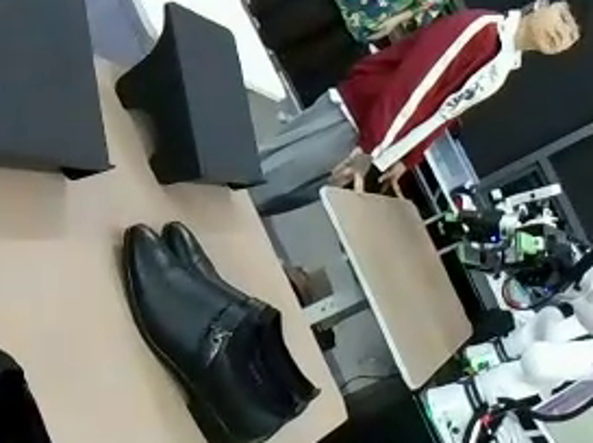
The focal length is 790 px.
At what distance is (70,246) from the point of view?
77.4 cm

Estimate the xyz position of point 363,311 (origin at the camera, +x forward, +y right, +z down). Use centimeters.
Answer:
(234.1, 20.2, 26.7)

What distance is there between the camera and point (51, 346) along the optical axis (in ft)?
2.205

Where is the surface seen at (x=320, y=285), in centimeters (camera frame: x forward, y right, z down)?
(238.7, 7.3, 19.3)

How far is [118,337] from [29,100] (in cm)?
25.1

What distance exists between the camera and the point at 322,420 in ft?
3.645

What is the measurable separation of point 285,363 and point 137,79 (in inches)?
17.20

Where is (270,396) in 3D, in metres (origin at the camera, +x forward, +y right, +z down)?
(0.838, -0.028, 0.189)

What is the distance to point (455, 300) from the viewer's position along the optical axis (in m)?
2.882

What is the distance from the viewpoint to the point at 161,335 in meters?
0.807

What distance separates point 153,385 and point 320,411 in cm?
39.4

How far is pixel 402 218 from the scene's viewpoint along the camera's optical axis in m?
2.733

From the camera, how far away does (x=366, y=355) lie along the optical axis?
2.385 m

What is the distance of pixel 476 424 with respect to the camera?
2.190 metres

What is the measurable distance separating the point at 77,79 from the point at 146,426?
1.172ft

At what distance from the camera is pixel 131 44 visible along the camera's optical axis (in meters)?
1.296
